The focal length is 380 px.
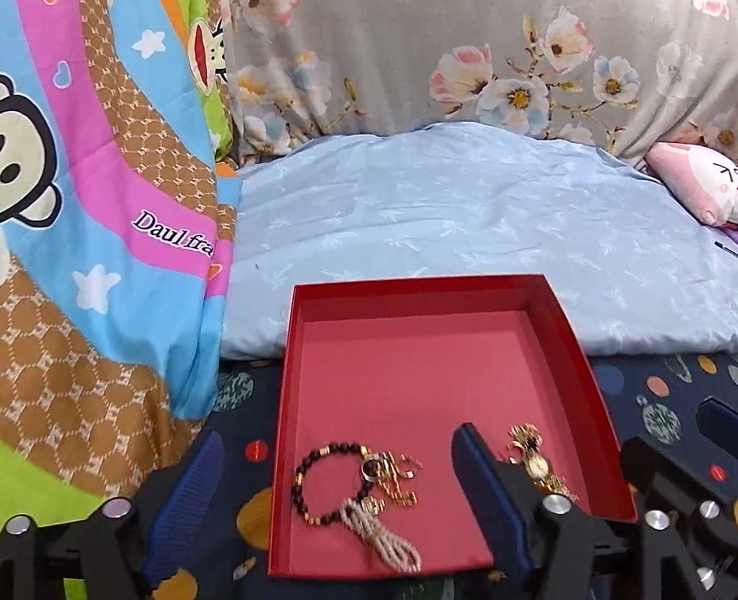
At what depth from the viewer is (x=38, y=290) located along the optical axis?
0.243 metres

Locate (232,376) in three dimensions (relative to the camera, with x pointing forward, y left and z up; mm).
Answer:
(366, 140, -78)

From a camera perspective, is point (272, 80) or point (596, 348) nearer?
point (596, 348)

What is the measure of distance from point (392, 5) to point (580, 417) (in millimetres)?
972

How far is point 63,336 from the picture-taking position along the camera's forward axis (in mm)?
251

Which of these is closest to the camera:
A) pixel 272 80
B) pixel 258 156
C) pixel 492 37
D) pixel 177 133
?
pixel 177 133

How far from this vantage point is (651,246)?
0.537 metres

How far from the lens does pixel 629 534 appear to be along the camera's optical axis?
0.061m

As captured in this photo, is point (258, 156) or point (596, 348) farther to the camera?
point (258, 156)

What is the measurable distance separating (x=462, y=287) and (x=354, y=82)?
2.654 ft

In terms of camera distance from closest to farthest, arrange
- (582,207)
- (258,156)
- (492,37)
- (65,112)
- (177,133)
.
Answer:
1. (65,112)
2. (177,133)
3. (582,207)
4. (492,37)
5. (258,156)

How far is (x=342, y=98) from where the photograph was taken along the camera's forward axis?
3.086 ft

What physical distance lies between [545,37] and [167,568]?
1159 millimetres

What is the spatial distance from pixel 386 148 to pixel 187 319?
2.430ft

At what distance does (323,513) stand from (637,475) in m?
0.207

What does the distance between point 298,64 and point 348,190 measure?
18.79 inches

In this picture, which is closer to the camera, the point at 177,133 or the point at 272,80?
the point at 177,133

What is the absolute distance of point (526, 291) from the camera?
354 millimetres

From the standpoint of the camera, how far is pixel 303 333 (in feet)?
1.162

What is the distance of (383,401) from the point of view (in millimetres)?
304

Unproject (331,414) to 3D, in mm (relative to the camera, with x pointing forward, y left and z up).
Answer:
(295, 30, -92)

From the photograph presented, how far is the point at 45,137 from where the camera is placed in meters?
0.267

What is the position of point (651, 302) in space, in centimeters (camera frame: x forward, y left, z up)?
(39.5, -37.1, 0.5)
